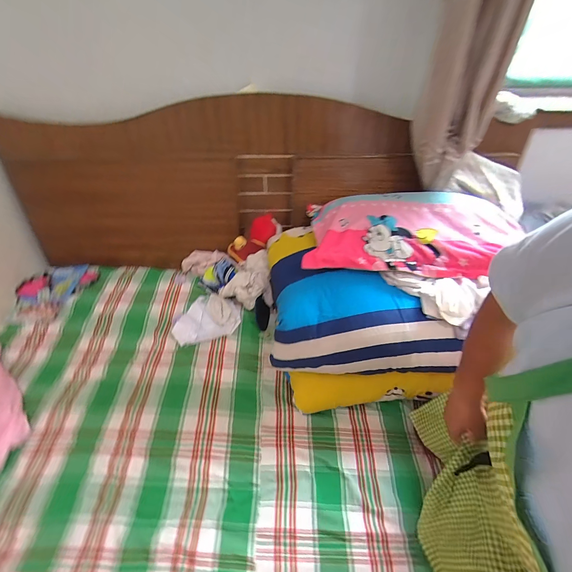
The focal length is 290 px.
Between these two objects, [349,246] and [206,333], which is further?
[206,333]

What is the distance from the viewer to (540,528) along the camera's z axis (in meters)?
0.219

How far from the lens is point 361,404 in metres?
0.813

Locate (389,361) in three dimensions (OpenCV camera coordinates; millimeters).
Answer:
(251, 184, 705)

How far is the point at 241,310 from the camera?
3.278 ft

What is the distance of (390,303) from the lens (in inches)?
27.64

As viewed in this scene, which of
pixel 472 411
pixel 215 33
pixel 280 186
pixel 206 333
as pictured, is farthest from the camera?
pixel 280 186

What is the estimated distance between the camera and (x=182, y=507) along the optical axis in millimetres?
670

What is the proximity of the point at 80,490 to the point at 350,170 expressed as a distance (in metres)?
1.175

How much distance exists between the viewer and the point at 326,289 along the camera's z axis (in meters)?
0.741

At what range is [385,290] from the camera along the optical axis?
723 mm

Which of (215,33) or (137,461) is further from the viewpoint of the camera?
(137,461)

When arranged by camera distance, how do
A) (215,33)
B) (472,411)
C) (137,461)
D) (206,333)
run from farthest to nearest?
(206,333), (137,461), (215,33), (472,411)

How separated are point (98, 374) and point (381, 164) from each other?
112.5cm

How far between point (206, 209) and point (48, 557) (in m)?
0.974

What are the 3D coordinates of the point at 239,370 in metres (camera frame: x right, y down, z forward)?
(-0.138, 0.253, 0.866)

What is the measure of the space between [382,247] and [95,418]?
88.6 centimetres

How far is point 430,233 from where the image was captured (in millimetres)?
759

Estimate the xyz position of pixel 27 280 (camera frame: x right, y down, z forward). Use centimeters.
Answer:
(-101.3, -2.2, 113.3)

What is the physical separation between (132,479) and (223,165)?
3.090ft

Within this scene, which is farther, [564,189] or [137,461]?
[564,189]

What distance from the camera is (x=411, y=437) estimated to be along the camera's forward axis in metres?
0.798

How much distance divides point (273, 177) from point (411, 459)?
96.8 cm
